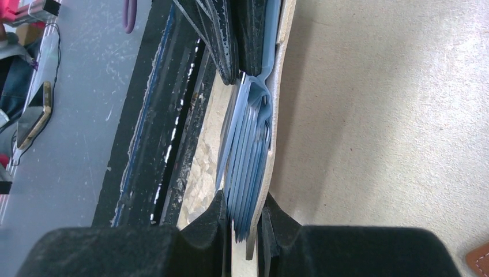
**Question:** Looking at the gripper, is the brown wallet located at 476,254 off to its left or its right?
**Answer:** right

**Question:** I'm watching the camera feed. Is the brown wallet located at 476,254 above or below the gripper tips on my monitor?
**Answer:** below

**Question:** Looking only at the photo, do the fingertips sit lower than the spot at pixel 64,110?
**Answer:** yes

